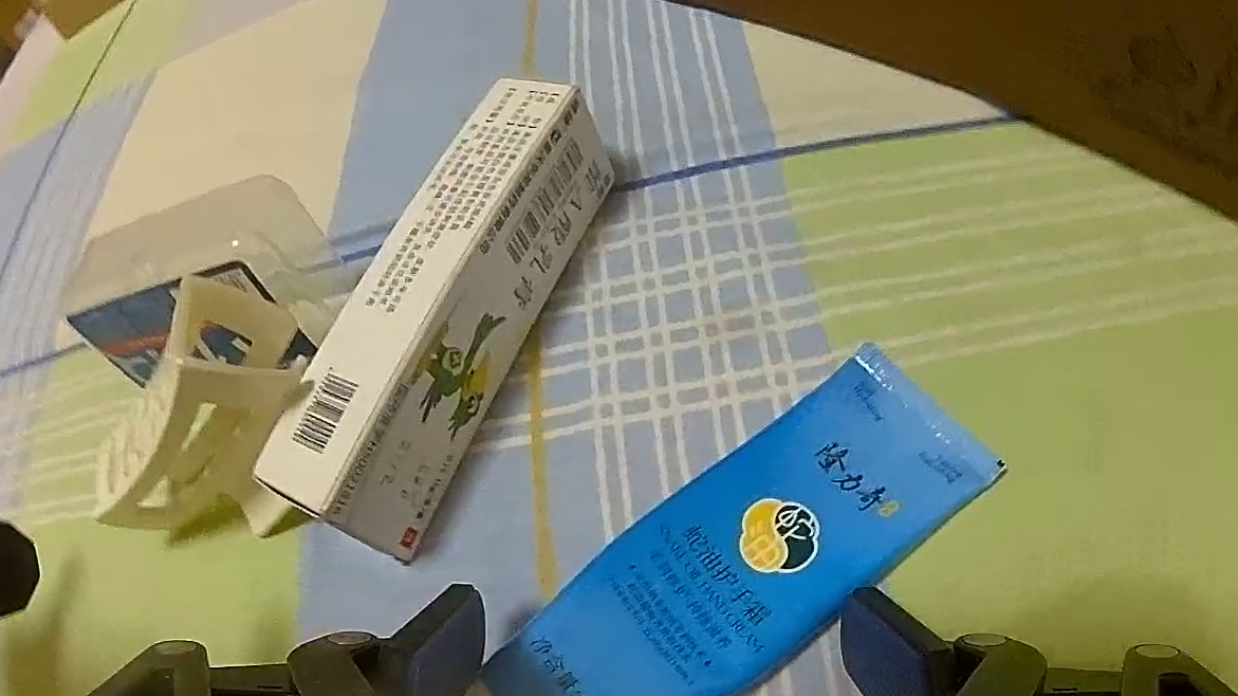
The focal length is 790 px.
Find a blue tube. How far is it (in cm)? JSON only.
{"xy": [744, 561], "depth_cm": 16.5}
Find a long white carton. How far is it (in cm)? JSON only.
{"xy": [427, 336], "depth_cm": 17.3}
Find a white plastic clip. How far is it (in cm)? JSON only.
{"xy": [191, 437], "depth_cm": 16.5}
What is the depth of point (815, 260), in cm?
20.6
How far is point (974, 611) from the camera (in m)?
0.16
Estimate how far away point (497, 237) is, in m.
0.18
